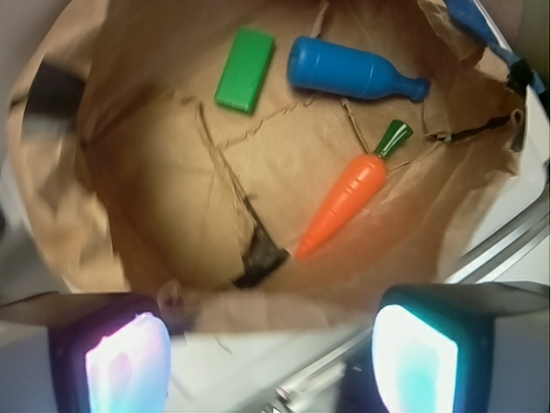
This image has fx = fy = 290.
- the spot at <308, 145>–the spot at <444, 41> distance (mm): 112
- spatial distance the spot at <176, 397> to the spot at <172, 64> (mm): 284
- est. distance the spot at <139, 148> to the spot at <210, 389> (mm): 215
